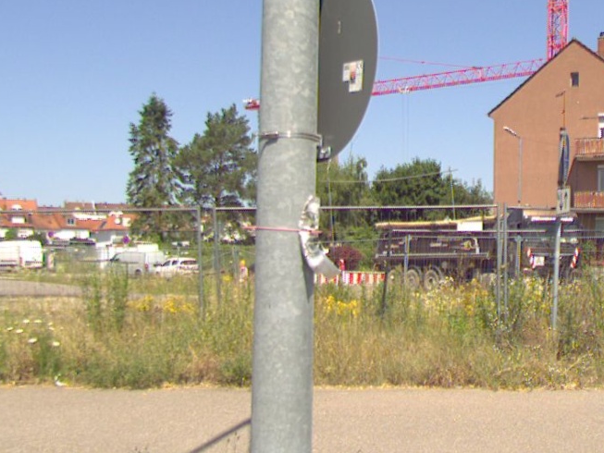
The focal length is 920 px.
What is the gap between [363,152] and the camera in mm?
67125

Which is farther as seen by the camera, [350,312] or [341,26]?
[350,312]

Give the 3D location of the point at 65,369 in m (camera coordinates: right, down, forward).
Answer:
(-2.56, 1.51, 10.24)

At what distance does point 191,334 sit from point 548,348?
4.05 metres

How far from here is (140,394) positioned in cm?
944

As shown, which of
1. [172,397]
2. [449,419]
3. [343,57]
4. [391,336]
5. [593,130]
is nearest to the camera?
[343,57]

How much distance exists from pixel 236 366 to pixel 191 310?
1.58 meters

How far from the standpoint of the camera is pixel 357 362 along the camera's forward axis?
989 centimetres

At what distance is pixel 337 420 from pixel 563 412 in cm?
211

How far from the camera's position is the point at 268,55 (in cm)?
276

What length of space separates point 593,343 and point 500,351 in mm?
1074

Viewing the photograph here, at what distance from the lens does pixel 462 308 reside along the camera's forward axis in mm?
12183

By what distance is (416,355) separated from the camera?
9.91m

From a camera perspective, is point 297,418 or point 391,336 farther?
point 391,336

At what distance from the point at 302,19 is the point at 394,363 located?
745 centimetres

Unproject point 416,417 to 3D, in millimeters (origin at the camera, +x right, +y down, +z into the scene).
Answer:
(1033, 1640, 8080)

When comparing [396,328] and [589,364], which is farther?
[396,328]

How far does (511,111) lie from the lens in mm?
51812

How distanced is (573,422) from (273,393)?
10.2 ft

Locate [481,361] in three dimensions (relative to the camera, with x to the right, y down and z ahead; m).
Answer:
(1.98, 1.43, 9.91)

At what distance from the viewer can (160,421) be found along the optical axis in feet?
26.7

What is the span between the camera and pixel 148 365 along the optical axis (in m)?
9.87

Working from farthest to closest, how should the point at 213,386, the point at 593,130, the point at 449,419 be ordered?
the point at 593,130
the point at 213,386
the point at 449,419
